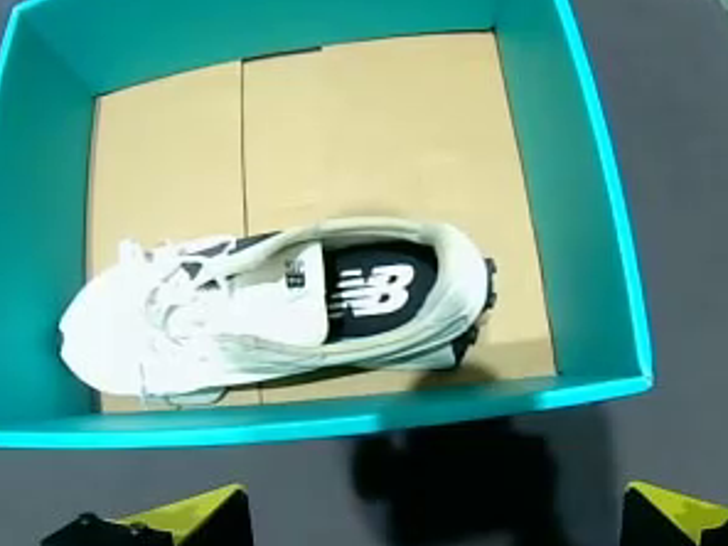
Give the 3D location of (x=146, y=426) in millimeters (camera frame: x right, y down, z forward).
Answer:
(-115, 77, 246)

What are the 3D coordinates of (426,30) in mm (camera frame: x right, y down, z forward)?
(46, -199, 393)

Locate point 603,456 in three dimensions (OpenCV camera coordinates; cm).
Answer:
(17.3, 13.4, 33.5)

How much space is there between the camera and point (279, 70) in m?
0.402

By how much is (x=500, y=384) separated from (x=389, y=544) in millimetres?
150

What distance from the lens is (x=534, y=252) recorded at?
362mm

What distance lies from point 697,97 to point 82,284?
21.72 inches

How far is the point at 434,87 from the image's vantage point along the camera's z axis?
39.0cm

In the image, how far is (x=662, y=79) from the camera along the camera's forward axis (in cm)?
39.0

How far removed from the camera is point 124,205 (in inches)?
15.34

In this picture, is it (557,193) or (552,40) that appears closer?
(552,40)

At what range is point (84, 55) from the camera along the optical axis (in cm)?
35.4

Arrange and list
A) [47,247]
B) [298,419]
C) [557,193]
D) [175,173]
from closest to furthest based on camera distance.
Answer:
[298,419], [557,193], [47,247], [175,173]

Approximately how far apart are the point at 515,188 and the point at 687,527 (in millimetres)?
323

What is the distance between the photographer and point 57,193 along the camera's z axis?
354 mm

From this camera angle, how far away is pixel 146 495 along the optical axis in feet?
1.154

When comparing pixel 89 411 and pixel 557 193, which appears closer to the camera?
pixel 557 193

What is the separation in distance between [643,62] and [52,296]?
52.2 centimetres

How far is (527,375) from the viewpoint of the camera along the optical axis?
348 millimetres

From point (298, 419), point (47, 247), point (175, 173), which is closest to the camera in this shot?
point (298, 419)

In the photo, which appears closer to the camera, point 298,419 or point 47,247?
point 298,419

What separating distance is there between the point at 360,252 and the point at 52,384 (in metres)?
0.238

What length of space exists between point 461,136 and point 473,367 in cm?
17.2
